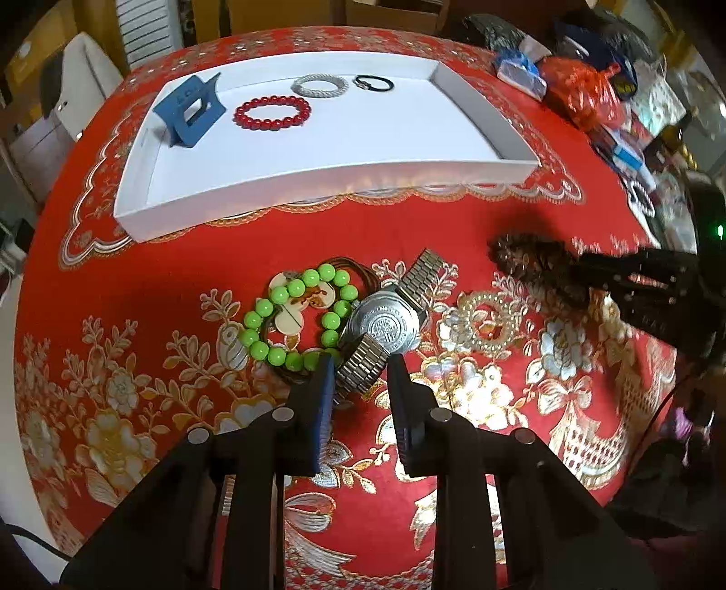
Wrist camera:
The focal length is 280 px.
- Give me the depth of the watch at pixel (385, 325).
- 5.4 inches
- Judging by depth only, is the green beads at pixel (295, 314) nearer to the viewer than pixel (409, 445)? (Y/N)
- N
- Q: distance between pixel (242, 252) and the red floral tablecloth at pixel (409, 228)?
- 4.3 inches
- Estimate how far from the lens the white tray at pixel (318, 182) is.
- 6.4 inches
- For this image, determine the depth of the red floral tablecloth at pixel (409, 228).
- 7.2 inches
